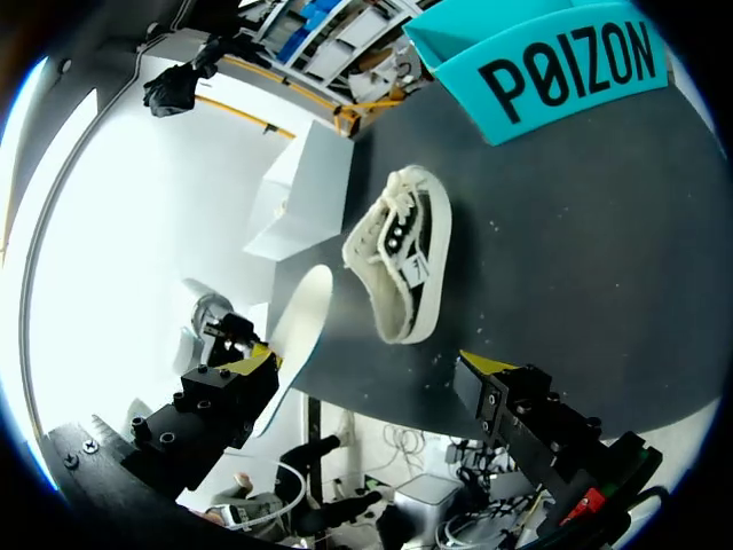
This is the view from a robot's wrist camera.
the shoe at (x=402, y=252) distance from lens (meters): 0.284
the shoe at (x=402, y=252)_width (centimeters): 14.1
